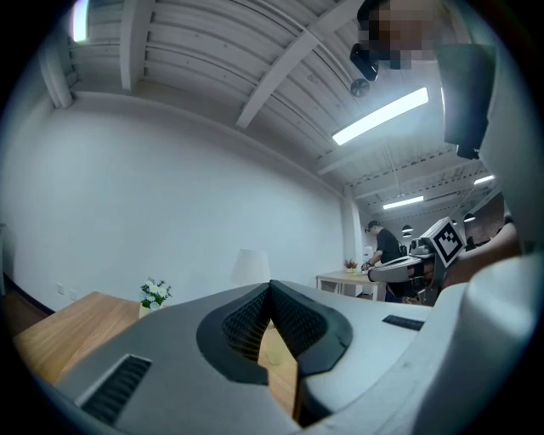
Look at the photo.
<question>Looking at this photo, what's the depth of the surface at (187, 288)?
A: 37.8 cm
B: 91.5 cm
C: 58.8 cm
D: 24.3 cm</question>
<answer>B</answer>
<question>Checking: how far is the surface at (299, 247) from my camera right now?
A: 65.5 cm
B: 106.6 cm
C: 40.2 cm
D: 173.5 cm</question>
<answer>D</answer>
<question>Can you estimate how far the surface at (331, 273) is from the surface at (251, 274)?
A: 106.1 cm
B: 332.0 cm
C: 187.7 cm</question>
<answer>C</answer>
<question>What depth does the camera see the surface at (251, 274) at?
A: 75.3 cm
B: 53.1 cm</question>
<answer>B</answer>
<question>From the camera, how far is the surface at (331, 273)?
A: 97.2 cm
B: 188.7 cm</question>
<answer>B</answer>
<question>Tell me the distance between the camera and the surface at (189, 249).
A: 100.3 cm
B: 57.1 cm</question>
<answer>A</answer>
<question>Quick one: depth of the surface at (198, 225)?
A: 51.9 cm
B: 229.6 cm
C: 109.2 cm
D: 482.7 cm</question>
<answer>C</answer>
